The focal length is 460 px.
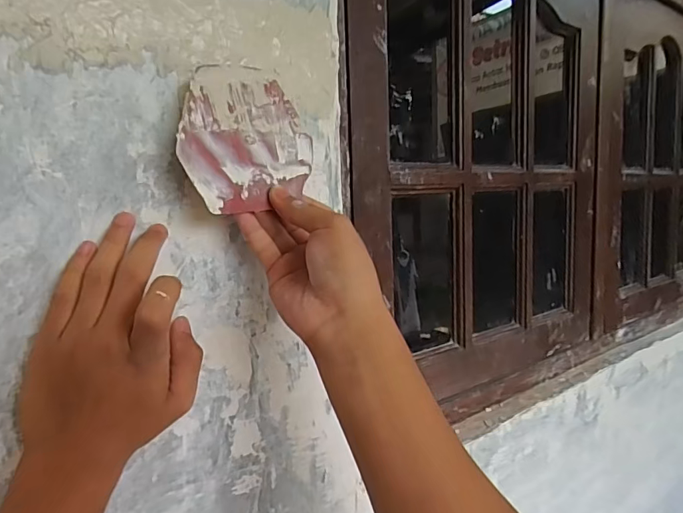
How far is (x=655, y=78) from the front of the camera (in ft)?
2.748

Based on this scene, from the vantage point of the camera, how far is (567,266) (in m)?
0.726

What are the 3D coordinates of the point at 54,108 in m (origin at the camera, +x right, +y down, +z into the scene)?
(-0.174, -0.090, 0.279)

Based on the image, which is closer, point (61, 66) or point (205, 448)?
point (61, 66)

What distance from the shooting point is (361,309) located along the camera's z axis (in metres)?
0.279

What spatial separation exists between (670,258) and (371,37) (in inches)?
32.86

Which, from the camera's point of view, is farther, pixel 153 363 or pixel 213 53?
pixel 213 53

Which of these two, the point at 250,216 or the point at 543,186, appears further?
the point at 543,186

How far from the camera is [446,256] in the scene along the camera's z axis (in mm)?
571

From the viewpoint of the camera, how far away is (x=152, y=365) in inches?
10.95

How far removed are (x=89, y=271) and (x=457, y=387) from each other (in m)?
0.443

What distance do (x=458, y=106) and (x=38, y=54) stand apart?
42.5 cm

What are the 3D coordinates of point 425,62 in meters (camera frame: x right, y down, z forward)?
(0.115, -0.265, 0.627)

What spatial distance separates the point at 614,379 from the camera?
0.756 m

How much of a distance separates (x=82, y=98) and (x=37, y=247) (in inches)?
3.81

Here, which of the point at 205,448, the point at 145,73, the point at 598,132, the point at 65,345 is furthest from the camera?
the point at 598,132

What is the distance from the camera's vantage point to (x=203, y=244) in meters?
0.343

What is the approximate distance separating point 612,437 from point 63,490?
0.814 metres

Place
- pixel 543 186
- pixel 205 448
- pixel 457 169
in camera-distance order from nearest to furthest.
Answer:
pixel 205 448 → pixel 457 169 → pixel 543 186

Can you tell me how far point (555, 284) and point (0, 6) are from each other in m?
0.719

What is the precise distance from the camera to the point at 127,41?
0.299 metres

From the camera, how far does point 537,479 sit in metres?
0.644

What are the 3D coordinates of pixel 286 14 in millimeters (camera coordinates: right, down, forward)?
(-44, -191, 364)
